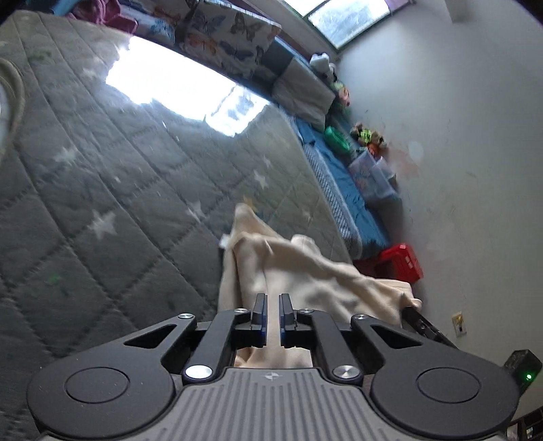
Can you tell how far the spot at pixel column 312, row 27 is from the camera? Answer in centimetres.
about 197.7 centimetres
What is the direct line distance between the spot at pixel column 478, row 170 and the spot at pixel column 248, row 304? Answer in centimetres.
about 211.4 centimetres
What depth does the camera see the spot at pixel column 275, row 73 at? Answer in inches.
about 66.4 inches
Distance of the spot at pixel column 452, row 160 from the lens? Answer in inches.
about 62.1 inches
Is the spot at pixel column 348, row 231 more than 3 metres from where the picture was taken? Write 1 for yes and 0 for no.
0
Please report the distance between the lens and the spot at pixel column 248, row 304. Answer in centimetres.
about 19.7 centimetres
